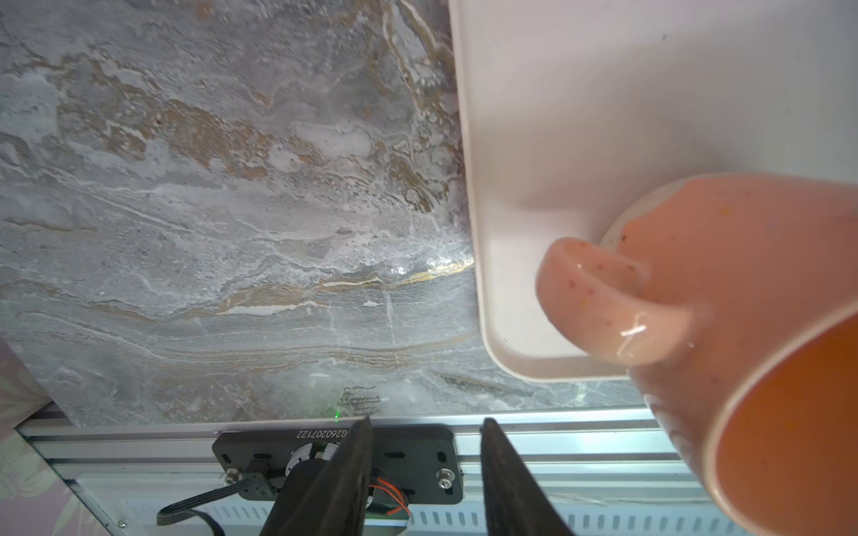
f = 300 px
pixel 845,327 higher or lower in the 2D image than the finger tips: higher
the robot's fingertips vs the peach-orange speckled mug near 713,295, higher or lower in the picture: lower
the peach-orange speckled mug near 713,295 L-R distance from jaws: right 78 mm
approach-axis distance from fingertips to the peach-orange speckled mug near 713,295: 6 mm
